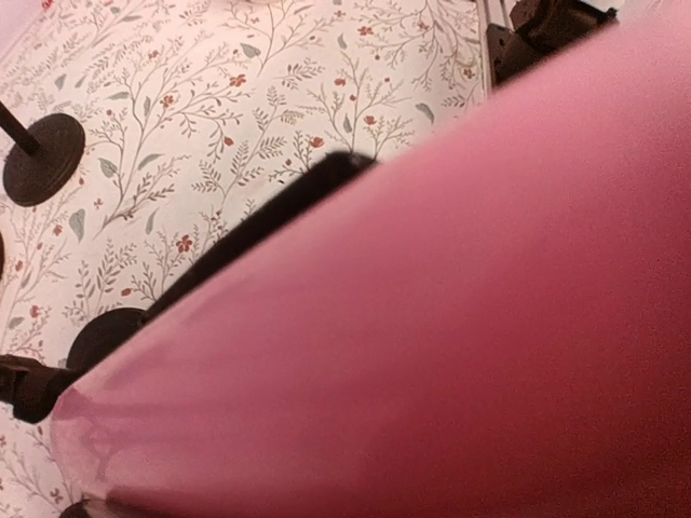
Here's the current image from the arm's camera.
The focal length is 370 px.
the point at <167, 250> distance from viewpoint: 273 millimetres.
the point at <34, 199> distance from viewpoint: 273 millimetres.
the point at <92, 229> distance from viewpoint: 273 millimetres.
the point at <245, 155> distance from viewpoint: 306 millimetres.
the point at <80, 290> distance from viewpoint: 255 millimetres.
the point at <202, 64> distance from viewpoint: 343 millimetres.
